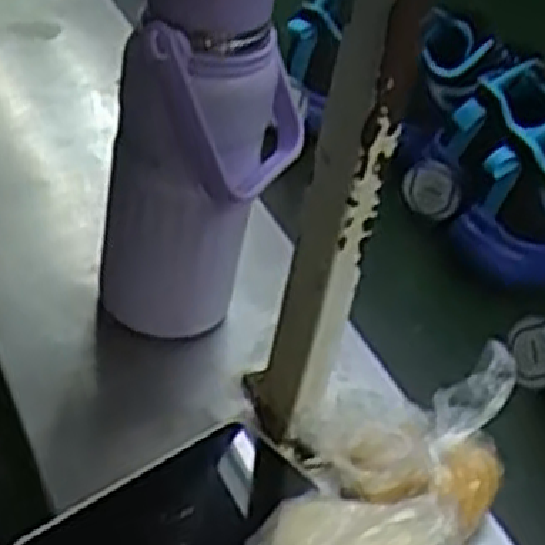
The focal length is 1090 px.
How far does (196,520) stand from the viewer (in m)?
0.828

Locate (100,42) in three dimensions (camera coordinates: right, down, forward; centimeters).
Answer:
(-16.5, -22.1, 103.7)

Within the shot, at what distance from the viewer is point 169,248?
662 millimetres

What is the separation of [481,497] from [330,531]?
10.4 cm

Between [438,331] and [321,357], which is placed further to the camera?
[438,331]

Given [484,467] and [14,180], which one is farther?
[14,180]

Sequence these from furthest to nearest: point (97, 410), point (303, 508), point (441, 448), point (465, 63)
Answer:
point (465, 63)
point (97, 410)
point (441, 448)
point (303, 508)

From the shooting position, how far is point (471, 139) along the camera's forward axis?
2.840ft

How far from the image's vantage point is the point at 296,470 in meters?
0.646

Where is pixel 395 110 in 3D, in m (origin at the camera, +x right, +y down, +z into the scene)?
(0.057, -0.076, 0.518)

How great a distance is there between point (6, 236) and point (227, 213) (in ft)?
0.761

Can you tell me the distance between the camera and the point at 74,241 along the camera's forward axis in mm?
775

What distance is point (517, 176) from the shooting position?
814mm

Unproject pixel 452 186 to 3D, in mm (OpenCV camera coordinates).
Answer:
(144, -69, 890)

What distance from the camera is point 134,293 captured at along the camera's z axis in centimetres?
69.8

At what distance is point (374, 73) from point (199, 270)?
20.6 centimetres

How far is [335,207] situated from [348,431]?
131 millimetres

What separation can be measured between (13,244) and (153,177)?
181mm

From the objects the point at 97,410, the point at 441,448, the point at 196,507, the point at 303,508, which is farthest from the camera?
the point at 196,507

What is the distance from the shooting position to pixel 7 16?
1.030 m

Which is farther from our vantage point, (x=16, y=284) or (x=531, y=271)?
(x=531, y=271)

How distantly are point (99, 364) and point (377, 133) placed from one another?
26.6 cm

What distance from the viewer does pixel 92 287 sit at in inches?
29.00
